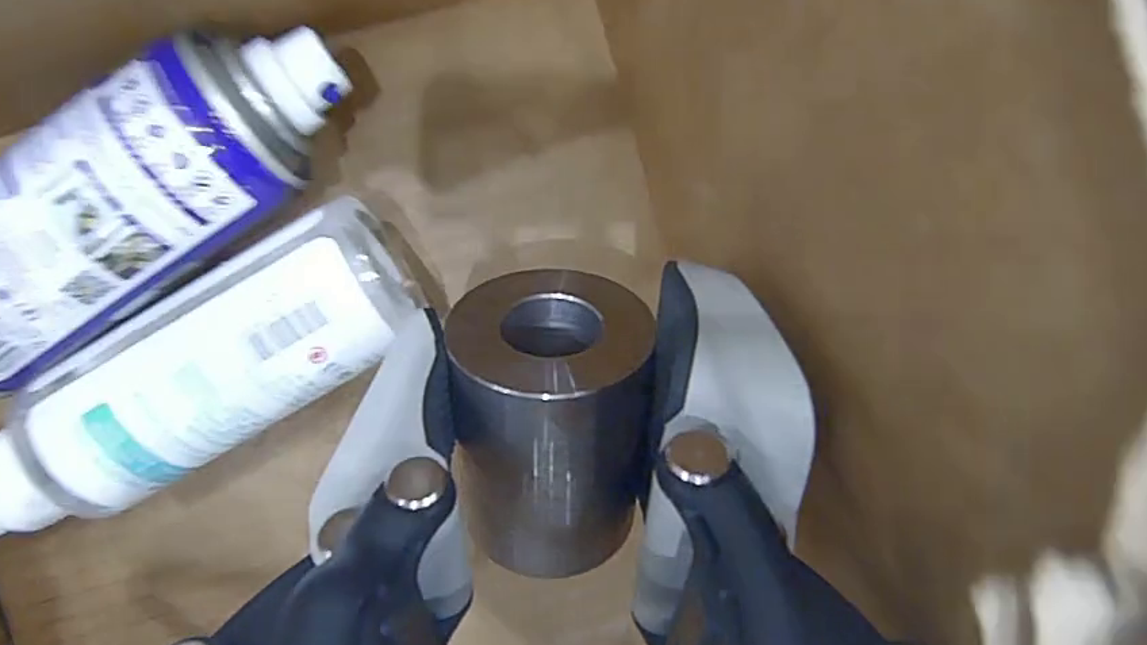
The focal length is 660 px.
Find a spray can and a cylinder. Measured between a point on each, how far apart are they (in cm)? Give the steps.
Spray can: at (172, 154), depth ≈ 13.4 cm
Cylinder: at (526, 467), depth ≈ 10.9 cm
Difference in the image plane ≈ 9.5 cm
Depth difference = 13.4 - 10.9 = 2.5 cm
Straight-line distance = sqrt(difference in the image plane^2 + depth difference^2) = sqrt(9.5^2 + 2.5^2) = 9.8 cm
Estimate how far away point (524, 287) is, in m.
0.118
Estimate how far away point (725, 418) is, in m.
0.092
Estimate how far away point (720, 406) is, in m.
0.093
